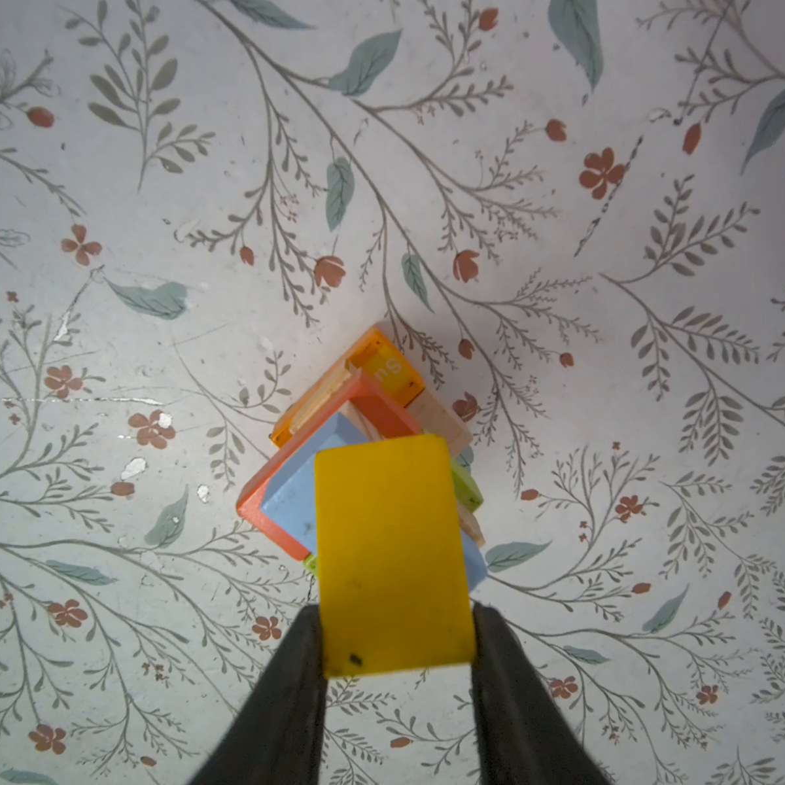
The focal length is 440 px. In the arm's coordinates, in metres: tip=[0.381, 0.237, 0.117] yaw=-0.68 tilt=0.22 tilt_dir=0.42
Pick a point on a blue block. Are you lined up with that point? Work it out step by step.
Blue block: pixel (289, 502)
Spot straight below the gripper: (396, 634)
Gap right in the picture: about -0.024 m
Gap up in the picture: about 0.017 m
Picture right, in the arm's axes = (cos(yaw), sin(yaw)) = (cos(-0.68), sin(-0.68)) = (0.778, -0.629)
Picture up, in the arm's axes = (-sin(yaw), cos(yaw)) = (0.629, 0.778)
Move = gap right * picture right + gap up * picture up = -0.024 * (0.778, -0.629) + 0.017 * (0.629, 0.778) = (-0.008, 0.028) m
Goal = tip + move = (0.381, 0.237) + (-0.008, 0.028) = (0.373, 0.265) m
Length of the move = sqrt((-0.008)^2 + 0.028^2) = 0.029 m
Lined up (within 0.02 m)? 0.029 >= 0.02, so no
